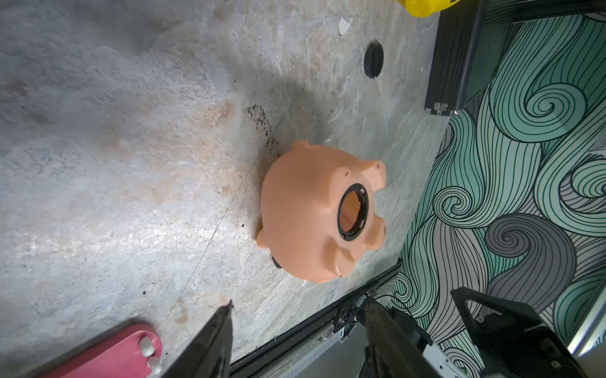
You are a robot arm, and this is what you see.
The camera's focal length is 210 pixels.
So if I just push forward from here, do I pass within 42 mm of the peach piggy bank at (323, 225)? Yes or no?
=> Yes.
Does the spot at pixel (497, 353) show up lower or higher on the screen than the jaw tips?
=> Lower.
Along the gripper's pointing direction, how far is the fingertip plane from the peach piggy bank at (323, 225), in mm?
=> 65
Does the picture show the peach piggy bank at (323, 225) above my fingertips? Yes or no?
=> Yes.
